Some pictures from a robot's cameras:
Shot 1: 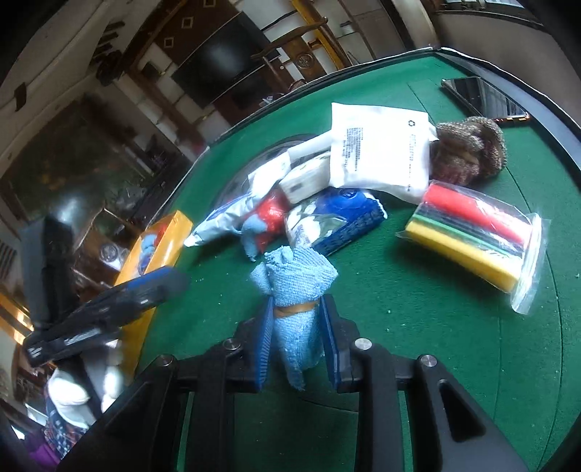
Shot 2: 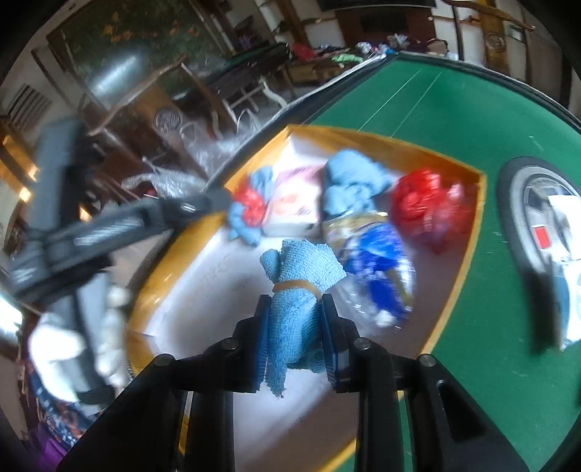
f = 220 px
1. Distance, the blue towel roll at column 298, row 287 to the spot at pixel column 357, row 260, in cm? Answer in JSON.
{"result_cm": 4.7}
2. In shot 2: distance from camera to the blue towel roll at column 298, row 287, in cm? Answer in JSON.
{"result_cm": 10.7}
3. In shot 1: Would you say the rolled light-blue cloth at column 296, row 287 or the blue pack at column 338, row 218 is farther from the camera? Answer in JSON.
{"result": "blue pack"}
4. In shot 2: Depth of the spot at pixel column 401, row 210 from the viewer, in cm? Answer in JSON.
{"result_cm": 14.5}
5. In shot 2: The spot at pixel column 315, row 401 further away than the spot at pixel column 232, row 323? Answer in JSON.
{"result": false}
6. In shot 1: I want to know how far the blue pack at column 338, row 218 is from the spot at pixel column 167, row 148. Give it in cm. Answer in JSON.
{"result_cm": 368.2}
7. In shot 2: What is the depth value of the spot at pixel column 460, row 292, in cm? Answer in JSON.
{"result_cm": 12.6}
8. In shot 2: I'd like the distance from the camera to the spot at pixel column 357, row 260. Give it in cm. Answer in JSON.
{"result_cm": 13.3}
